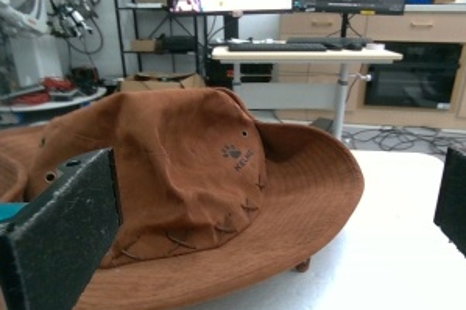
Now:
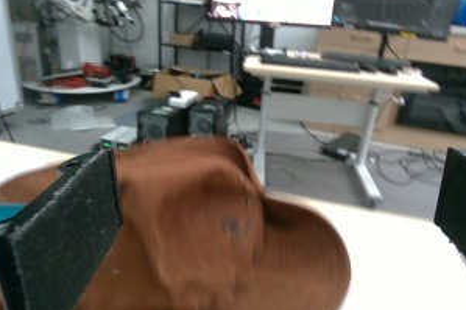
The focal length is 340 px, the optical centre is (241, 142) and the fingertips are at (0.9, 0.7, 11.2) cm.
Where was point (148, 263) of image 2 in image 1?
[156, 176]
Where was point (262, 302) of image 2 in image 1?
[277, 218]
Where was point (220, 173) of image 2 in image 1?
[216, 96]
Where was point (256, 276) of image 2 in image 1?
[265, 199]
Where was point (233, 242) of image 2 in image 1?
[236, 168]
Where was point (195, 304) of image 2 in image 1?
[209, 218]
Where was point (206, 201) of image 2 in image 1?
[204, 131]
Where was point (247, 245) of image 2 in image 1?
[251, 170]
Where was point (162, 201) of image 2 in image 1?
[163, 115]
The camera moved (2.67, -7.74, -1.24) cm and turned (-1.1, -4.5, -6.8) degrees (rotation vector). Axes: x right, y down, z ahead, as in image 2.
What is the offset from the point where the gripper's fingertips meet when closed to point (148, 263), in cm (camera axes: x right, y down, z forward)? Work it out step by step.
In image 1: (156, 176)
Lens distortion: small
Without the rotation = (156, 176) rotated by (1.1, 4.5, 6.8) degrees = (181, 160)
Shift in y = 160 − 263 = -103 px
Pixels from centre = 160 − 142 = 18 px
Depth = (focal length × move down − pixels from centre × move ahead) / shift = (340 × (-7.74) − 18 × (-1.24)) / (-103) = (-2631.6 − (-22.32)) / (-103) = -2609.28 / (-103) = 25.3 cm
Right of the camera = (x − centre x) × depth / focal length = (148 − 241) × 25.3 / 340 = -6.9 cm
Down from the camera = (y − centre y) × depth / focal length = (263 − 142) × 25.3 / 340 = 9.0 cm
Offset = (right, down, depth) − fingertips = (-6.9, 9.0, 25.3) − (0.9, 0.7, 11.2) = (-7.8, 8.3, 14.1) cm
Would closing now pinch that exact spot? no
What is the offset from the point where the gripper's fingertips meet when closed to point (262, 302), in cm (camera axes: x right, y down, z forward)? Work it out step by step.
In image 1: (277, 218)
Lens distortion: small
Without the rotation = (277, 218) rotated by (1.1, 4.5, 6.8) degrees = (295, 217)
Shift in y = 217 − 302 = -85 px
Pixels from centre = 217 − 142 = 75 px
Depth = (focal length × move down − pixels from centre × move ahead) / shift = (340 × (-7.74) − 75 × (-1.24)) / (-85) = (-2631.6 − (-93)) / (-85) = -2538.6 / (-85) = 29.9 cm
Right of the camera = (x − centre x) × depth / focal length = (262 − 241) × 29.9 / 340 = 1.8 cm
Down from the camera = (y − centre y) × depth / focal length = (302 − 142) × 29.9 / 340 = 14.1 cm
Offset = (right, down, depth) − fingertips = (1.8, 14.1, 29.9) − (0.9, 0.7, 11.2) = (0.9, 13.4, 18.7) cm
Would closing now pinch that exact spot? no
